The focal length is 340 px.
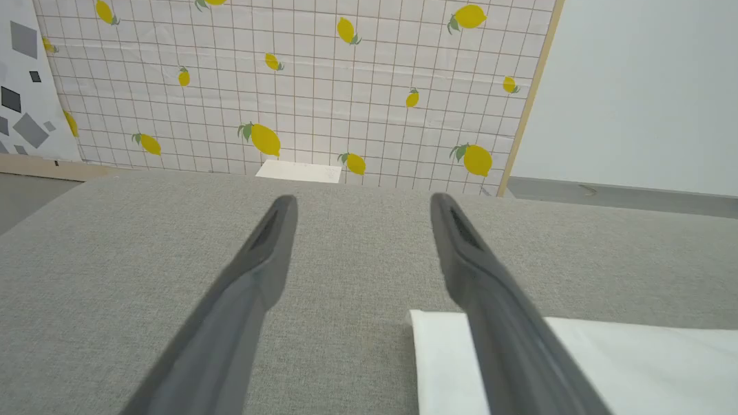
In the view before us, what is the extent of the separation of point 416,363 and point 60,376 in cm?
22.8

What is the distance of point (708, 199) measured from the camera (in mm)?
1235

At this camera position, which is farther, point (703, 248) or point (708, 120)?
point (708, 120)

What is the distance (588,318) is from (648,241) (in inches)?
7.20

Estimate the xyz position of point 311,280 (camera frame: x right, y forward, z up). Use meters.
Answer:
(-0.050, 0.289, -0.062)

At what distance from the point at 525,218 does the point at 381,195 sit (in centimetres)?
17.3

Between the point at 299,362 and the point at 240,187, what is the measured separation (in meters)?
0.261

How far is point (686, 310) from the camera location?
30.3 centimetres

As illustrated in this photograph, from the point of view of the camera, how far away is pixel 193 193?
1.316ft

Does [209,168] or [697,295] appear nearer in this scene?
[697,295]

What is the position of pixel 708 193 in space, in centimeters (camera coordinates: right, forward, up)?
(119.8, 120.5, 5.0)

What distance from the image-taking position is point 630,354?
258mm

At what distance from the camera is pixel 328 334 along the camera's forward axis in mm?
247

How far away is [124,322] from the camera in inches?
9.37

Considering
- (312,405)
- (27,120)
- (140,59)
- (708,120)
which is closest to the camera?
(312,405)

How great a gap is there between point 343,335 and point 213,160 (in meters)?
0.878

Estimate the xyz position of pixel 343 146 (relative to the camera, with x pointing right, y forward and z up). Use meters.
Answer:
(-0.073, 0.937, 0.172)

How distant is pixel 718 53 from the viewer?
94.2 centimetres

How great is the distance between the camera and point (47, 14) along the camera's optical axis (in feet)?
2.393

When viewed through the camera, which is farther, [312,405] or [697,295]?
[697,295]

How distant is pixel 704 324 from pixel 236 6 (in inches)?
36.90

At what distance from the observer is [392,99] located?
862 mm

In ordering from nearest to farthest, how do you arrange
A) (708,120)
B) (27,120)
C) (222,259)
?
(222,259) < (27,120) < (708,120)
